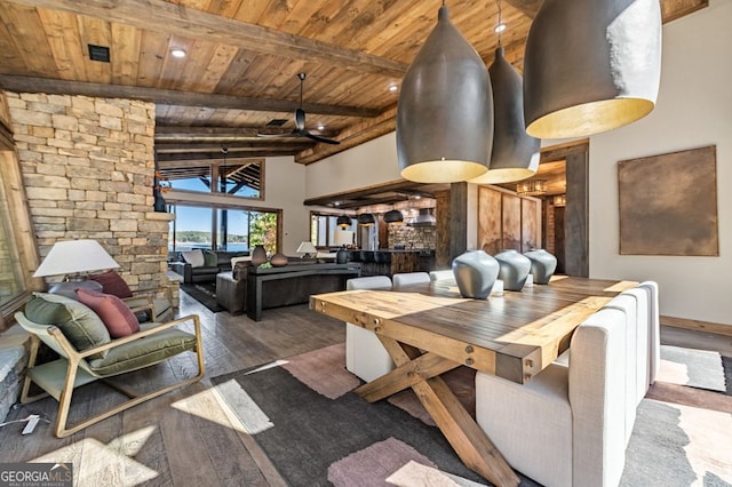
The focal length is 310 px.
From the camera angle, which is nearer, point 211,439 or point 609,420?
point 609,420

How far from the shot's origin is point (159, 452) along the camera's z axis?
163 centimetres

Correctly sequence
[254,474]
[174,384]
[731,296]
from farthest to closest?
[731,296] → [174,384] → [254,474]

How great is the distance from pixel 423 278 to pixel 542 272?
1.02 m

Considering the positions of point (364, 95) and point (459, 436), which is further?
point (364, 95)

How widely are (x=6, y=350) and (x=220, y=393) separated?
1.43 metres

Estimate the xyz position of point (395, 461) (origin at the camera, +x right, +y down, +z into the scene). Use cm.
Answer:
(15, 110, 155)

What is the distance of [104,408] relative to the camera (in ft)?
6.81

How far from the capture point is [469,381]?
244 cm

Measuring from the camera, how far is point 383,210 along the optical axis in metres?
11.7

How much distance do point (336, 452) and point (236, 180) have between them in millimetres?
9862

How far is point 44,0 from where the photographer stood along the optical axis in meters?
2.51

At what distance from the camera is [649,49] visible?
4.13 ft

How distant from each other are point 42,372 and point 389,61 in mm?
4746

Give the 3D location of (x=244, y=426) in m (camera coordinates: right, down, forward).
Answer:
(-0.73, 1.10, 1.85)

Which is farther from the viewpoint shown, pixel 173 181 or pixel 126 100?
pixel 173 181

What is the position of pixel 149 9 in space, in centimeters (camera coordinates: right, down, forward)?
(-195, -211, 277)

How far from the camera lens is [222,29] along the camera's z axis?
123 inches

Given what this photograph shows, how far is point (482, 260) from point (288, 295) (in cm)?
388

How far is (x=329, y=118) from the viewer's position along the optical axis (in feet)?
22.9

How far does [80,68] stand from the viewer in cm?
372

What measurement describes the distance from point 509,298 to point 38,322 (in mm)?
2929

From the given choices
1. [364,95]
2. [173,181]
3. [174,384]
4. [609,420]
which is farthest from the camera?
[173,181]
